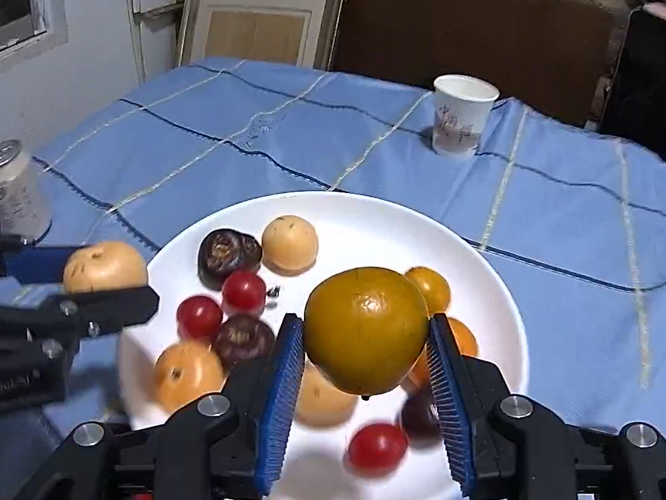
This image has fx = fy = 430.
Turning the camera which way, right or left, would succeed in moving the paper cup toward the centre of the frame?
right

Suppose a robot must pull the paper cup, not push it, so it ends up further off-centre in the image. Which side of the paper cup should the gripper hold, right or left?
right

